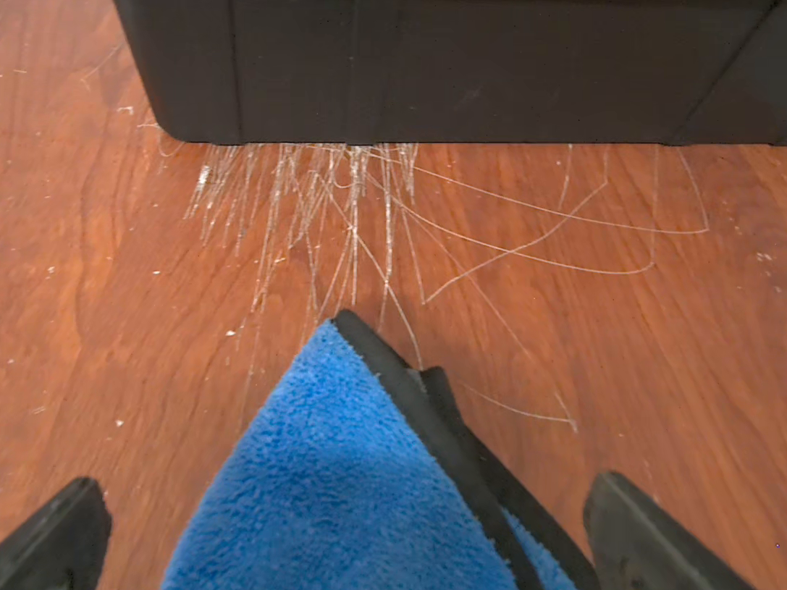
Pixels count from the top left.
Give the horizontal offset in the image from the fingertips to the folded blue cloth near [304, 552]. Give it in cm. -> left 1.4 cm
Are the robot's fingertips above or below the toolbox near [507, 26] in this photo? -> below
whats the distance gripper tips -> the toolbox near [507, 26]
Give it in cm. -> approx. 17.3 cm
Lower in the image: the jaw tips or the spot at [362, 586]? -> the spot at [362, 586]
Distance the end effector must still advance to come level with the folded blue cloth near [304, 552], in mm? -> approx. 19 mm
